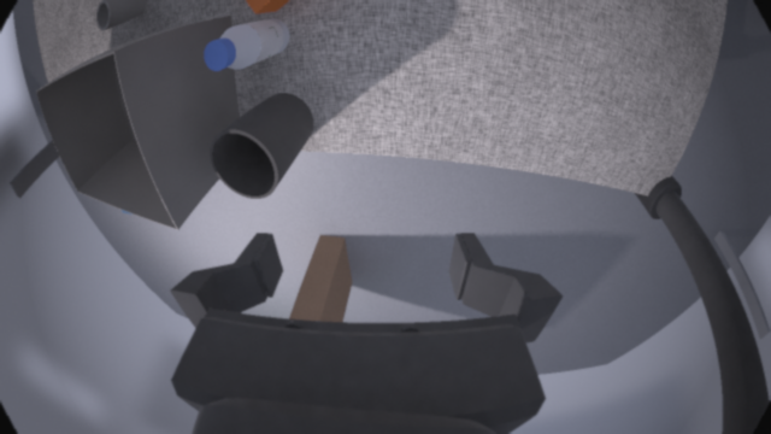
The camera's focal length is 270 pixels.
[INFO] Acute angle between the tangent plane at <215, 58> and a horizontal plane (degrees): 0 degrees
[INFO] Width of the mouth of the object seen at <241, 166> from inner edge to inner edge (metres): 0.082 m
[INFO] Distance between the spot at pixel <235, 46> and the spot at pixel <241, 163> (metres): 0.152 m
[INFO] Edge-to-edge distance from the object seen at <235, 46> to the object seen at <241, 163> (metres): 0.052 m
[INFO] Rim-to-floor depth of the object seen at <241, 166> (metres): 0.113 m
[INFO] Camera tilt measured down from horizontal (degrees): 46 degrees
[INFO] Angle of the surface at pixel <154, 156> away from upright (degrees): 0 degrees
